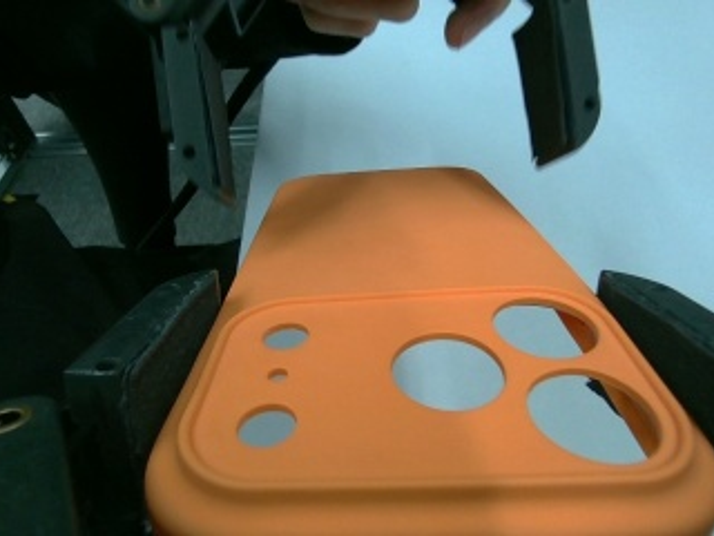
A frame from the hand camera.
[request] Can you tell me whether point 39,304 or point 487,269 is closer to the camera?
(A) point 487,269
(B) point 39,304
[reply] A
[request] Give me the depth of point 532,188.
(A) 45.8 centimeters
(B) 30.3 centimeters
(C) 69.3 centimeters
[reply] B
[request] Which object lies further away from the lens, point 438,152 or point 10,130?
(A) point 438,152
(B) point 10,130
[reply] B
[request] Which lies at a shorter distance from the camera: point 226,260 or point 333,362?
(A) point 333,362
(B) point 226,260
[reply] A
